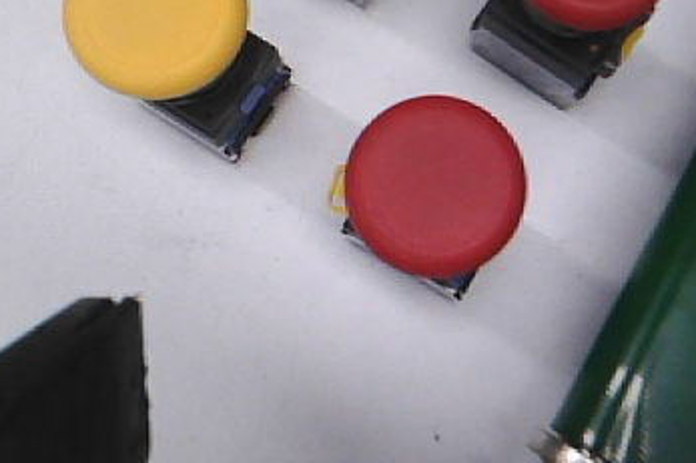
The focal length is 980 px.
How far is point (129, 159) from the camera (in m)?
0.28
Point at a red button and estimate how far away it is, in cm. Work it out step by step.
Pixel: (434, 179)
Opposite edges: (372, 250), (498, 123)
Apparent span = sqrt((498 - 372)^2 + (250 - 123)^2) = 179 px
Actual span: about 3.7 cm
Depth = focal length * actual span / apparent span = 980 * 3.7 / 179 = 20.3 cm
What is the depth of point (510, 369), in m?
0.27
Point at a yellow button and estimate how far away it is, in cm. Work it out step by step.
Pixel: (159, 5)
Opposite edges: (65, 13), (247, 13)
Apparent span = 247 - 65 = 182 px
Actual span: about 3.7 cm
Depth = focal length * actual span / apparent span = 980 * 3.7 / 182 = 19.9 cm
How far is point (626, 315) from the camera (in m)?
0.21
